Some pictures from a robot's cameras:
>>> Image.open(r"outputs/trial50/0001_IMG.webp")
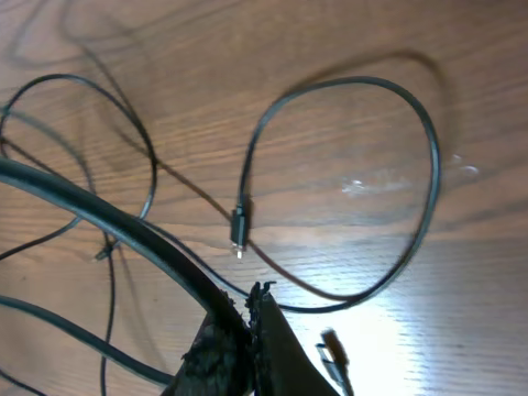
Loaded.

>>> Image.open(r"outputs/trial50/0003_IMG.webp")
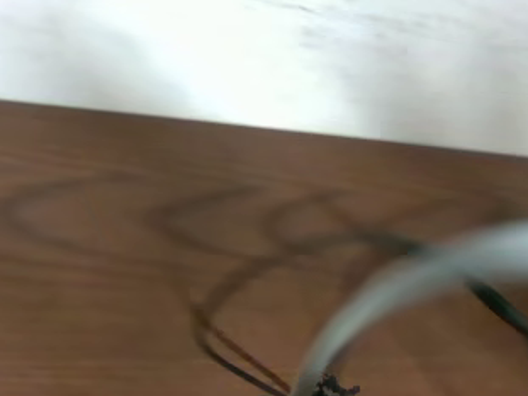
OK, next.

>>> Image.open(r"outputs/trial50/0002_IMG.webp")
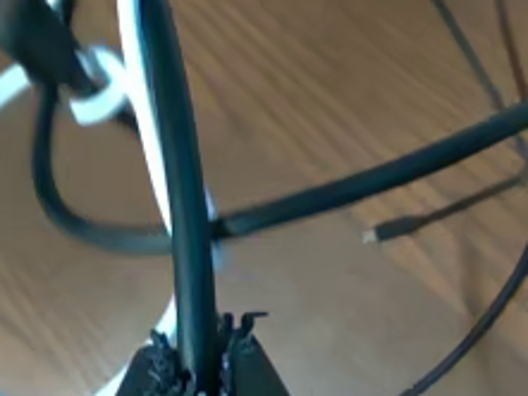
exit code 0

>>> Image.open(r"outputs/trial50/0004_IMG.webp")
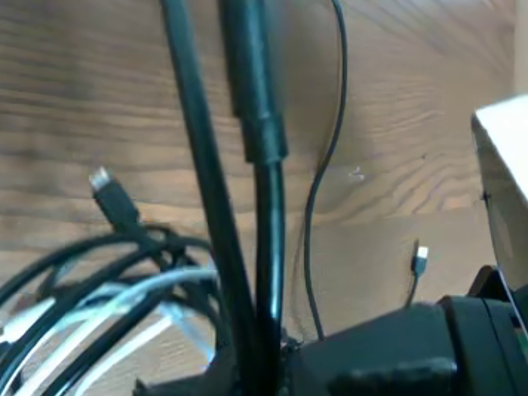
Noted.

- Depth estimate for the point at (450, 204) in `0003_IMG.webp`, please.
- Looks like 0.542 m.
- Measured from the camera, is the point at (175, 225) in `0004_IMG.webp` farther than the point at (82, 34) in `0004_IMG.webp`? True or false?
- True.
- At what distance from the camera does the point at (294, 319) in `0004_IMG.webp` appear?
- I'd say 0.402 m.
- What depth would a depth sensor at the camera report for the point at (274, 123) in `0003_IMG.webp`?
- 0.521 m from the camera.
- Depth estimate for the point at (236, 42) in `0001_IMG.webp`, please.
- Maybe 0.277 m.
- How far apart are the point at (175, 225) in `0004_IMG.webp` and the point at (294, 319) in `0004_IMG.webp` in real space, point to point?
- They're about 0.150 m apart.
